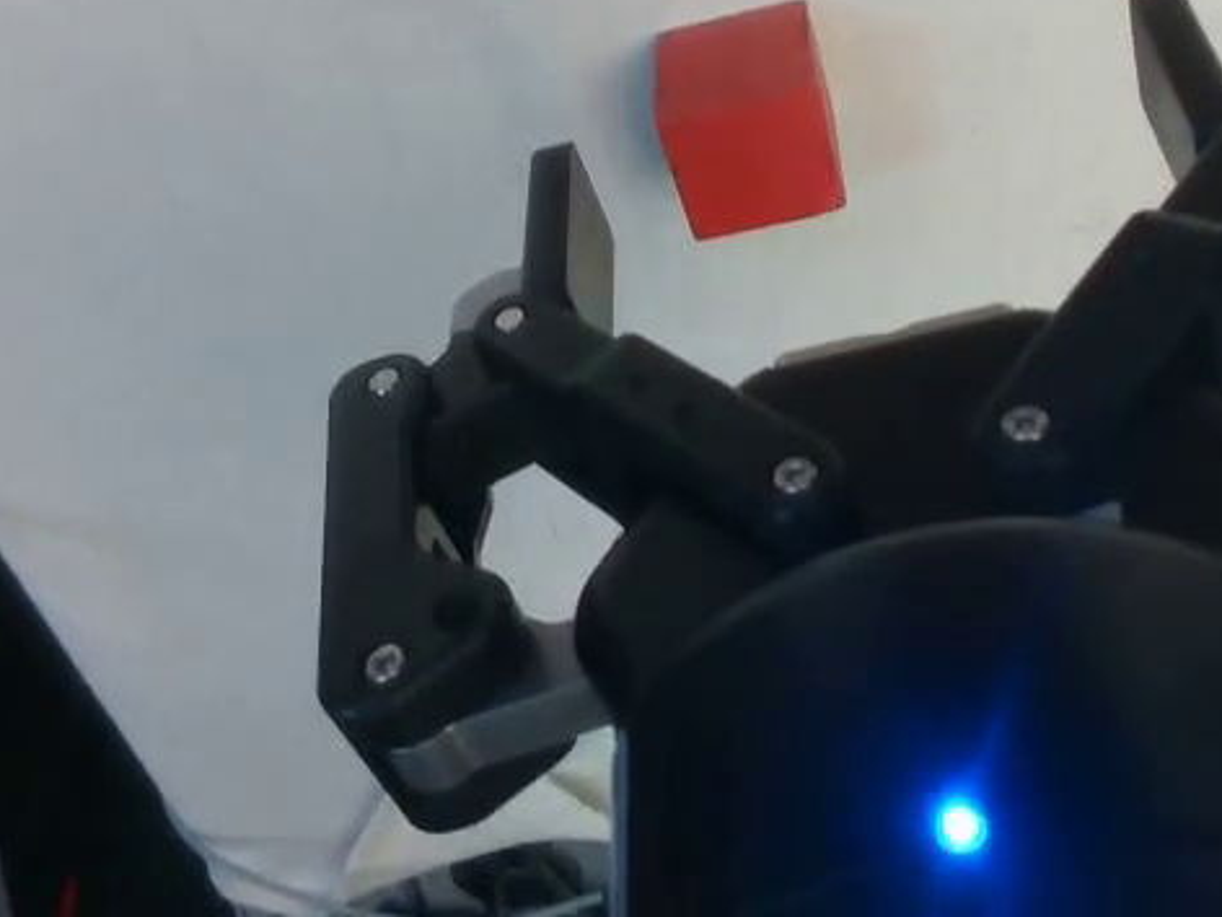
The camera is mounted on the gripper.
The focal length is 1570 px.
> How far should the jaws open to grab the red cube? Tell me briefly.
The red cube has a width of 0.052 m.
